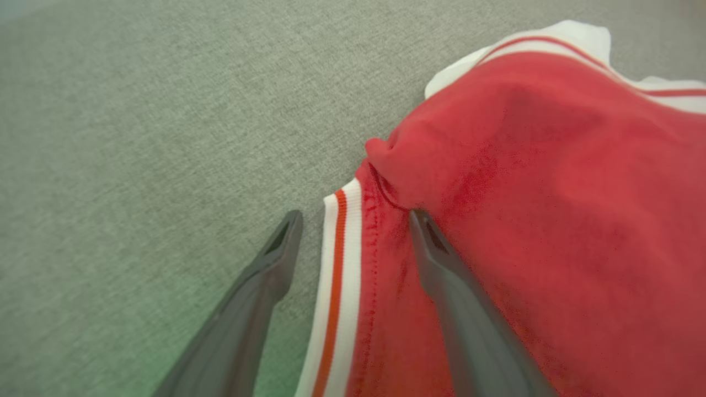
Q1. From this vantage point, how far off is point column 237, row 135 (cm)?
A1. It's about 11.0 centimeters away.

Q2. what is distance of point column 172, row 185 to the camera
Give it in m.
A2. 0.098 meters, roughly.

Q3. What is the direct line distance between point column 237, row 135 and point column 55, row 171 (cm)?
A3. Straight line: 6.5 centimeters.

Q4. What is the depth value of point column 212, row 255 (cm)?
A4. About 9.3 centimeters.

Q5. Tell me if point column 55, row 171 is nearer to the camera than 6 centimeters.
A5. no

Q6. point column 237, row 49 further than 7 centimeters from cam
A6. yes

